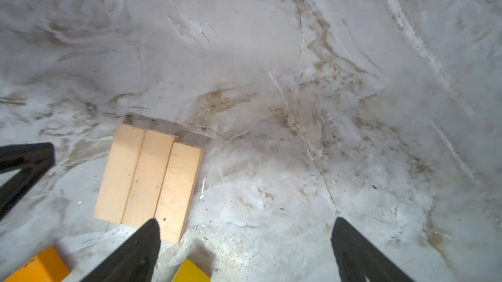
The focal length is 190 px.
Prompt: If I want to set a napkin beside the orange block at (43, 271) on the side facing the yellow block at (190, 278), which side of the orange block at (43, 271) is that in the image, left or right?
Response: Right

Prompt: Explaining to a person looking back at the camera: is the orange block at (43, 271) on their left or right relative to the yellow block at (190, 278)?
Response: Right

